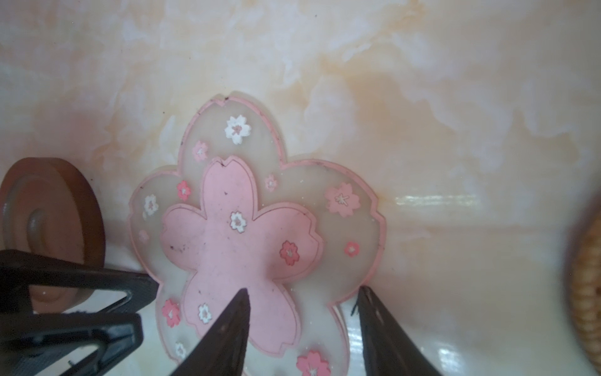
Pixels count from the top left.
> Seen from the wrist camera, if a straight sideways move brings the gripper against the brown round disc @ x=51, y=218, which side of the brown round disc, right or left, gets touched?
right
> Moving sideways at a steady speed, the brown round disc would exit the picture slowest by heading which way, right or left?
right
